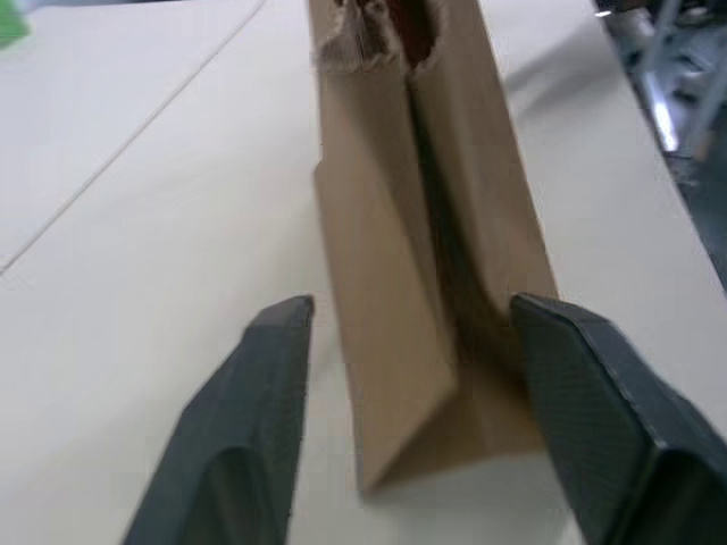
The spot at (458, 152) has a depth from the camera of 0.083 metres.
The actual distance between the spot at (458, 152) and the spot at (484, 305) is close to 0.033 metres.
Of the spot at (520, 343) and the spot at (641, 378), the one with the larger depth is the spot at (520, 343).
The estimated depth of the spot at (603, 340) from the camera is 0.068 metres.
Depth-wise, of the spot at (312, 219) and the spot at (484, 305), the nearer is the spot at (484, 305).
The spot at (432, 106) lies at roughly 0.080 metres from the camera.
